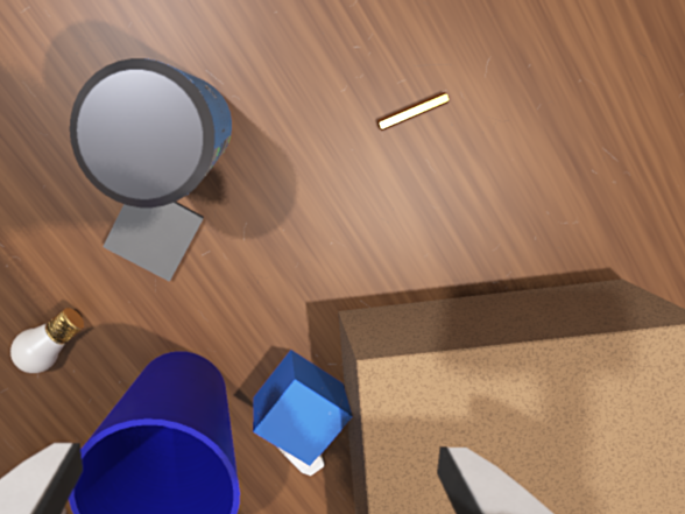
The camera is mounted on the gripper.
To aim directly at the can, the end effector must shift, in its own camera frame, up.
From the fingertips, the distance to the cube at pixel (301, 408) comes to 20.1 cm.
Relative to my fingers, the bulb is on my left.
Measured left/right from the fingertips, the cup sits 6.2 cm to the left.
